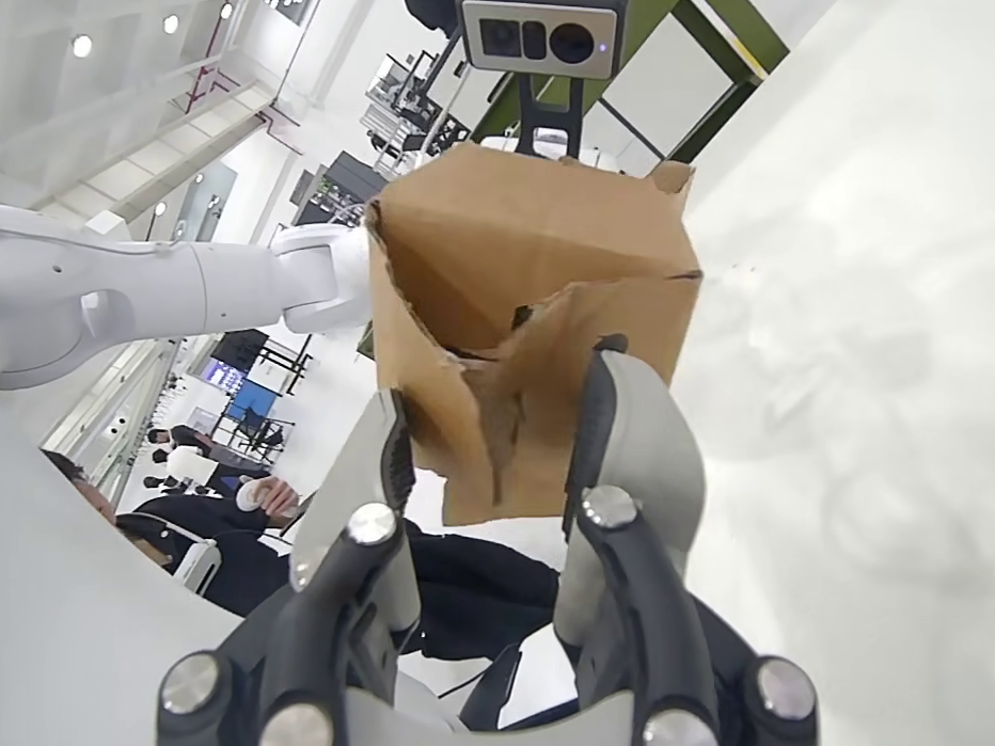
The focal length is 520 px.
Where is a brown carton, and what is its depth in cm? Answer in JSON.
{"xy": [505, 264], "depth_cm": 12.9}
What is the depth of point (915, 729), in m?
0.215
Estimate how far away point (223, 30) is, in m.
5.563
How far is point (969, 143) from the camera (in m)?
0.305
